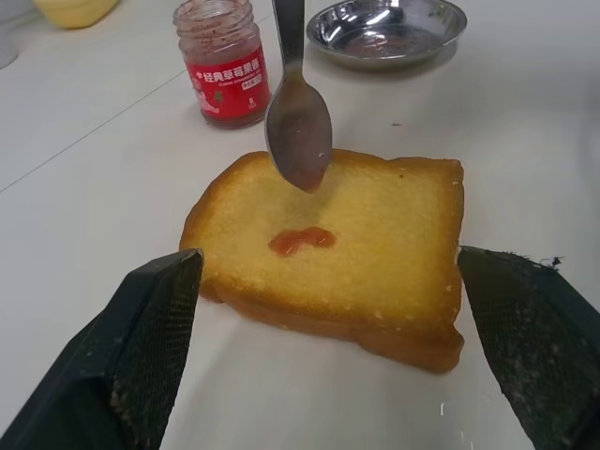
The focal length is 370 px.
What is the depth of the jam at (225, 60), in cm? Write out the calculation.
Physical size: about 5.4 cm
Endpoints: (187, 70), (262, 52)
Apparent size = sqrt((262 - 187)^2 + (70 - 52)^2) = 77 px
Depth = focal length * physical size / apparent size = 370 * 5.4 / 77 = 25.9 cm
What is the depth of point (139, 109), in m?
0.337
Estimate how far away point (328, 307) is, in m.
0.150
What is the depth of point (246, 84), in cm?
26.7
